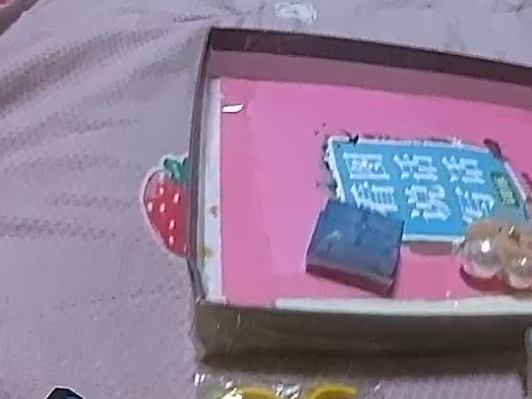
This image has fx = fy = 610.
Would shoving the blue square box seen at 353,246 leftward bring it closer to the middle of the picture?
yes
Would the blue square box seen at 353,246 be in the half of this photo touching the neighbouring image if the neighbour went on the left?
no
